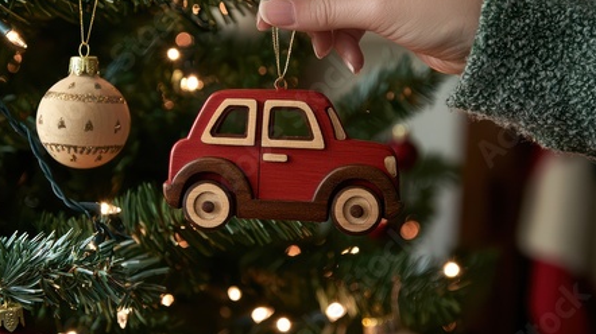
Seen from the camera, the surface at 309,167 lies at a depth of 27 in.
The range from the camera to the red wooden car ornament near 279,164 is 27 in.
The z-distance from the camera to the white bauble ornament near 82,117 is 26 in.
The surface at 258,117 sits 27 in from the camera.
